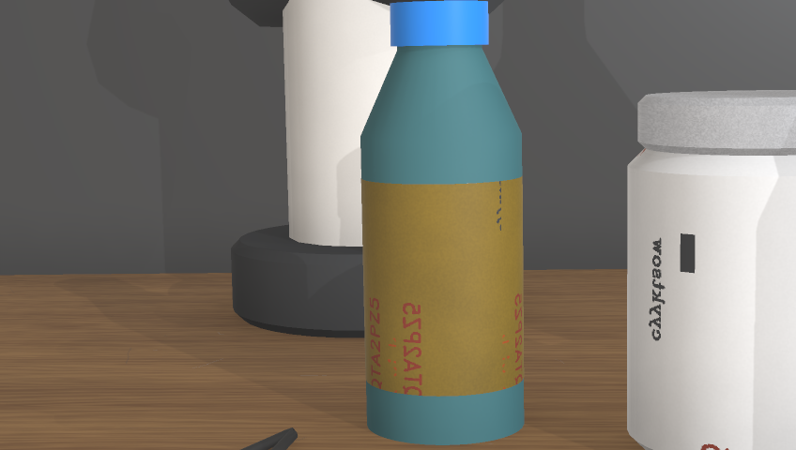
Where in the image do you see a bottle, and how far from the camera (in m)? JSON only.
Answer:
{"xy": [442, 236], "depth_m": 0.396}

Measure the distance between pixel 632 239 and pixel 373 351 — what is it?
3.46 inches

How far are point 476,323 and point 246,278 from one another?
0.660 feet

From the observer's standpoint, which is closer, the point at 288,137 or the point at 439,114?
the point at 439,114

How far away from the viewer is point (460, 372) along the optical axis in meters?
0.401

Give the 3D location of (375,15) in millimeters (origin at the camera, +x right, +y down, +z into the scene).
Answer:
(-10, -88, 565)

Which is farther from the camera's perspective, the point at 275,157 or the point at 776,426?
the point at 275,157

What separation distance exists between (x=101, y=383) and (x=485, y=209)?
0.566 ft

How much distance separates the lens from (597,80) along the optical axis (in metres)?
0.709

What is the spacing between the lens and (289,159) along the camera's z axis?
0.601 meters

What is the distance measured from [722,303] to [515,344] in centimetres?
7.8

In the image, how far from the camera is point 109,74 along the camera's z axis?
724 mm

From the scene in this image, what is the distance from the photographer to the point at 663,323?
0.367 metres

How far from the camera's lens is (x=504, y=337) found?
0.407 metres

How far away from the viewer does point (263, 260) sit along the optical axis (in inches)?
22.41

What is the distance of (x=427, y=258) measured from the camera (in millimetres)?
397

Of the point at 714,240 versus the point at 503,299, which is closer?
the point at 714,240

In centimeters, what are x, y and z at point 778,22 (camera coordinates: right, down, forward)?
(19.7, -10.5, 70.0)
